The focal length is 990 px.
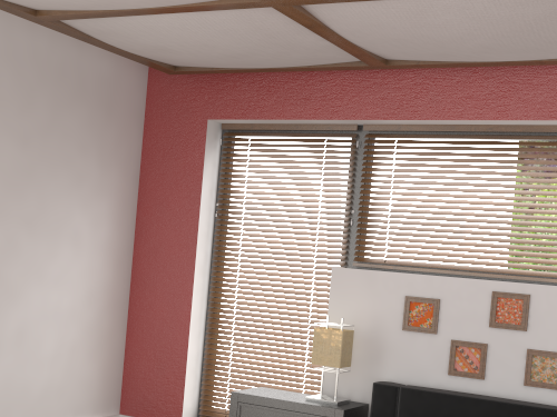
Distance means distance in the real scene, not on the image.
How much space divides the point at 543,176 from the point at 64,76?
2853 mm

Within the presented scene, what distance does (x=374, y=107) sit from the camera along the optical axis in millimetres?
6077

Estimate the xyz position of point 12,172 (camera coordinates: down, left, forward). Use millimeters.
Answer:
(-208, 1518, 5559)

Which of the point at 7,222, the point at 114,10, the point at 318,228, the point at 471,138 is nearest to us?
the point at 114,10

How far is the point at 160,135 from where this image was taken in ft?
22.0

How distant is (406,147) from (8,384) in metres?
2.78

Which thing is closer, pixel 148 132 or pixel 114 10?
pixel 114 10

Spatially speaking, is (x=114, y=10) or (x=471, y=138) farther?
(x=471, y=138)

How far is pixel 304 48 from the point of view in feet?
17.7

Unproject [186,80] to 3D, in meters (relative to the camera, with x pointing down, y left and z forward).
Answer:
(-0.86, 0.62, 6.65)

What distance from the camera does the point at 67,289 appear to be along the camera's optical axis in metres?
6.07

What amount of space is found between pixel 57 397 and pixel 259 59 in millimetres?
2411

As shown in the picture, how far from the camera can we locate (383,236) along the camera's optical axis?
623 centimetres

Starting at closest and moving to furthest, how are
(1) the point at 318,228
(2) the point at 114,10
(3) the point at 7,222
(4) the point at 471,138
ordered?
(2) the point at 114,10, (3) the point at 7,222, (4) the point at 471,138, (1) the point at 318,228

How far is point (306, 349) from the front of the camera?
20.9 ft

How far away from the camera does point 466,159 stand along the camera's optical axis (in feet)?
19.7

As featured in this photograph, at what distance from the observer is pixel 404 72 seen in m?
6.02

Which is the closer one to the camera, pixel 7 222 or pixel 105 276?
pixel 7 222

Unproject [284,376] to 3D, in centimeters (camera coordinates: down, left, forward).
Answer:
(109, -4, 638)

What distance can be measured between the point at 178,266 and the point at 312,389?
3.95 ft

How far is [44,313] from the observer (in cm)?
587

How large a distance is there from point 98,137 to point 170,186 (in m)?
0.63

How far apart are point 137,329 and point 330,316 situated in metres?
1.45
